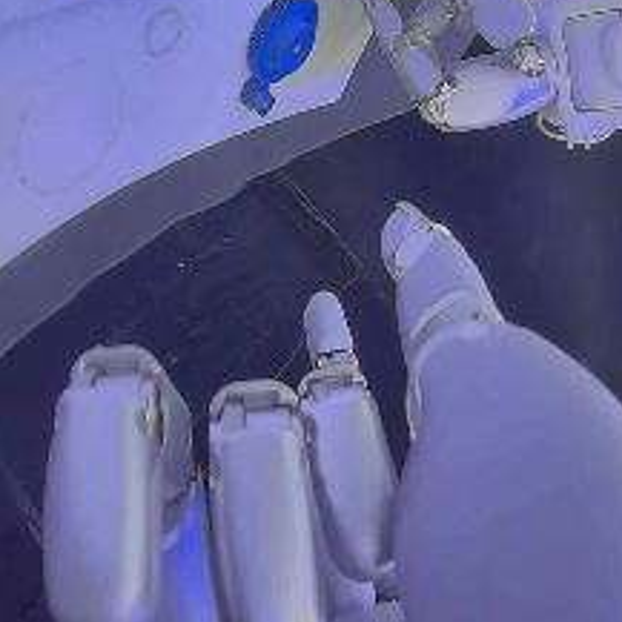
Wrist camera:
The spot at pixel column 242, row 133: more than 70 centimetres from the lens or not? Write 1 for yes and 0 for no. 0
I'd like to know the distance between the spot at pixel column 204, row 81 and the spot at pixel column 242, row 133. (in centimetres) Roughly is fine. Straight line: 9 centimetres.
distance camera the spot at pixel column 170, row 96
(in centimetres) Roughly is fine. 24 centimetres.
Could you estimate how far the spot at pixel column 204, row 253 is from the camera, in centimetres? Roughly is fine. 85 centimetres.
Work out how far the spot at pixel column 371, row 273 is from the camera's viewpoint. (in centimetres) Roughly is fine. It's 102 centimetres away.
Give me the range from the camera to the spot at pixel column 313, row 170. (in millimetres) I'd estimate 994 millimetres.
